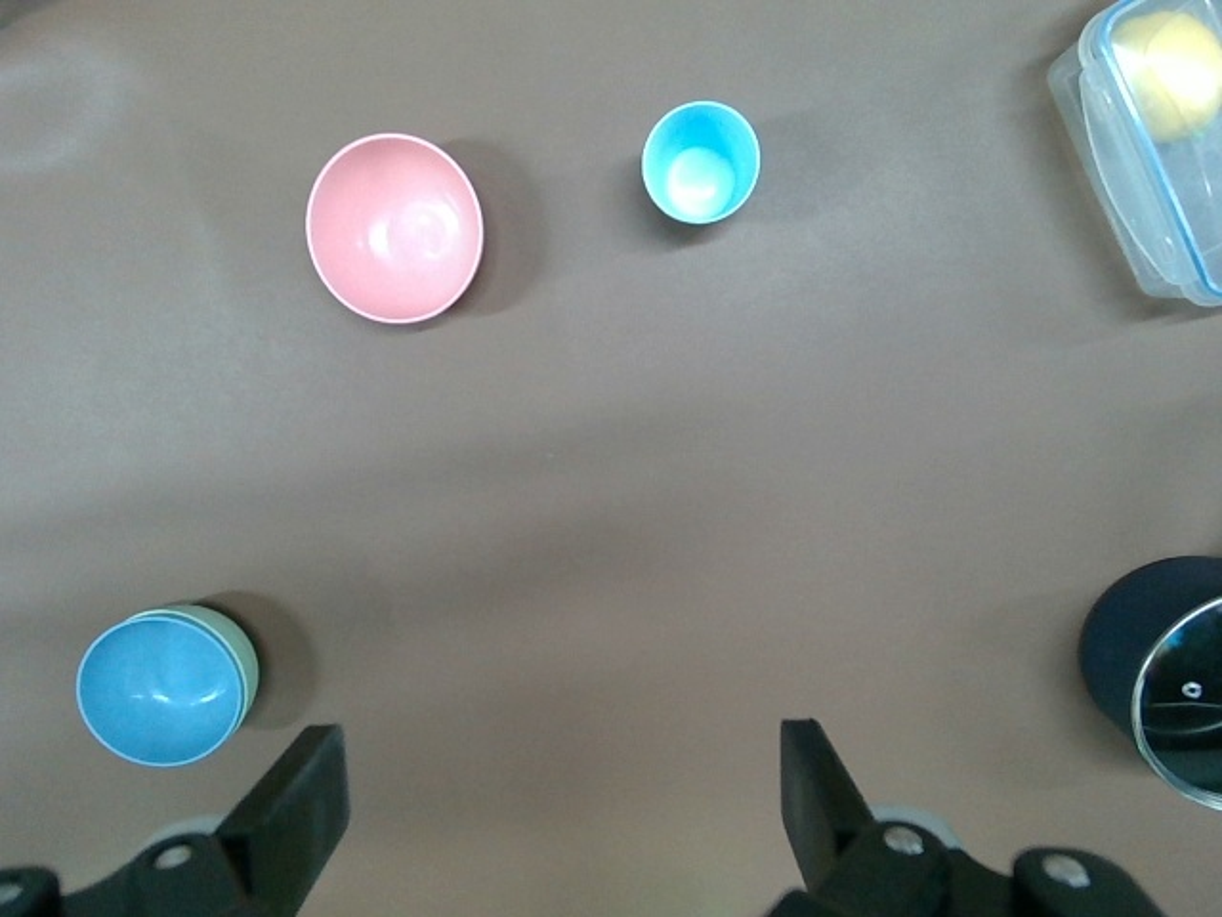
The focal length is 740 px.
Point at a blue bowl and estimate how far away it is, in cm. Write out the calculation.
Pixel: (161, 690)
Edges: (103, 634), (215, 746)
Size in the image = √((215 − 103)² + (746 − 634)²) = 158 px
True size ≈ 13.7 cm
Depth = focal length × true size / size in the image = 740 × 13.7 / 158 = 64.2 cm
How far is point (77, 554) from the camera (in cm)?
68.9
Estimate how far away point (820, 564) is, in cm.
61.0
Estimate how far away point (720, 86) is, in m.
0.548
